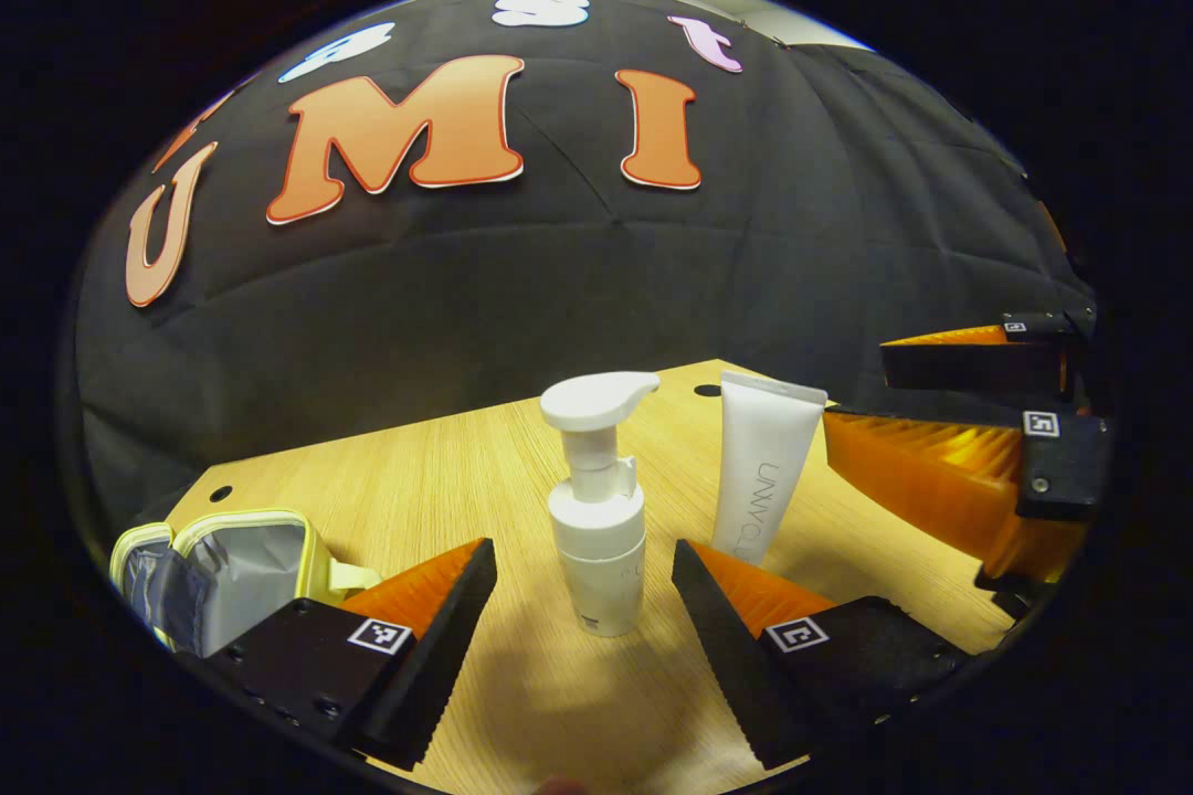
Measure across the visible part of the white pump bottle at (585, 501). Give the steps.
Real span: about 4.2 cm
Opposite edges: (549, 498), (643, 506)
Apparent span = sqrt((643 - 549)^2 + (506 - 498)^2) = 94 px
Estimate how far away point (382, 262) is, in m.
0.412
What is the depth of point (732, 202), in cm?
54.0
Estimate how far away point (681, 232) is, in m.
0.542
